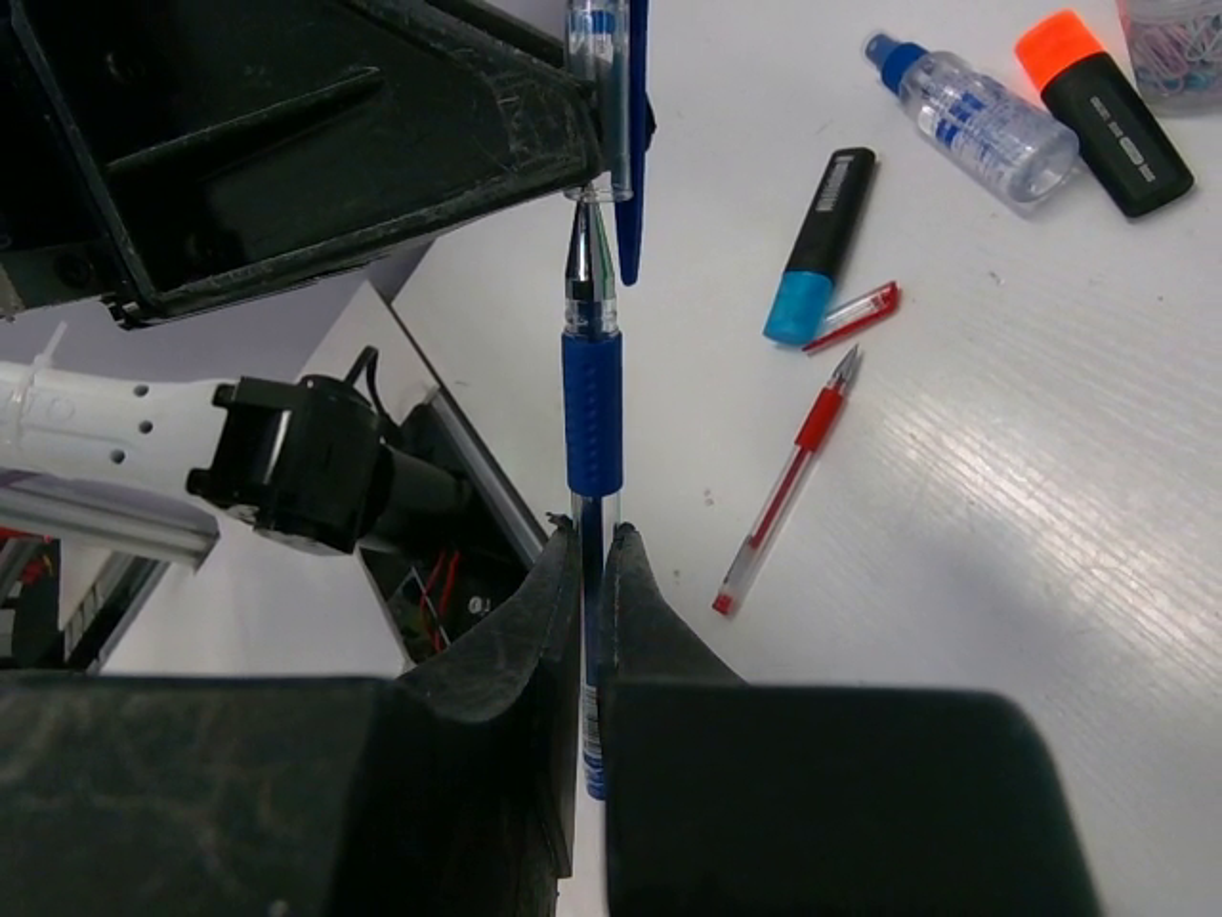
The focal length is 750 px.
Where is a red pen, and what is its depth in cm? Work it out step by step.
Pixel: (821, 419)
Opposite edges: (722, 614), (857, 348)
Span in the image = √((857 - 722)² + (614 - 348)²) = 298 px
Real span ≈ 13.5 cm
Depth = focal length × real span / span in the image = 750 × 13.5 / 298 = 34.0 cm
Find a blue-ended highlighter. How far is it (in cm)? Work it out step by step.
Pixel: (829, 228)
Opposite edges: (787, 344), (856, 147)
Span in the image = √((856 - 787)² + (344 - 147)²) = 209 px
Real span ≈ 10.6 cm
Depth = focal length × real span / span in the image = 750 × 10.6 / 209 = 38.0 cm
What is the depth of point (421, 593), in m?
0.476
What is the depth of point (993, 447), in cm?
29.2
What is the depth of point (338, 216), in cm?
12.1
